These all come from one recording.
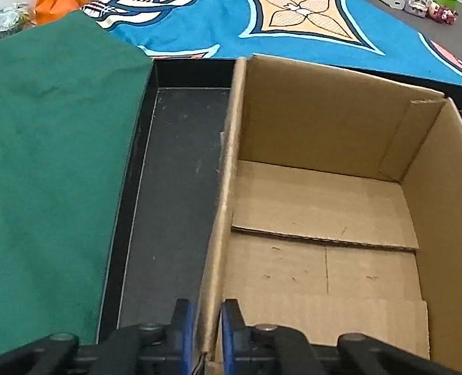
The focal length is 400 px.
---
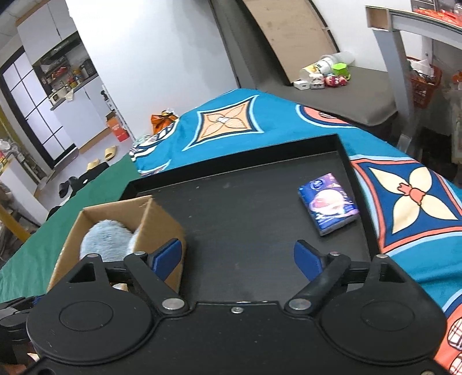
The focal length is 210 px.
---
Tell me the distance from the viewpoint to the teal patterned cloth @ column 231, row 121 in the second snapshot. 19 inches.
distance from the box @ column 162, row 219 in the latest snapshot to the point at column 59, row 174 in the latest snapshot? 112 inches.
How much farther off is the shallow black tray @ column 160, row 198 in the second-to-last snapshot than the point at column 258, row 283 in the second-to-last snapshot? 2 inches.
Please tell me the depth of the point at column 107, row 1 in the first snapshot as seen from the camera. 19 inches.
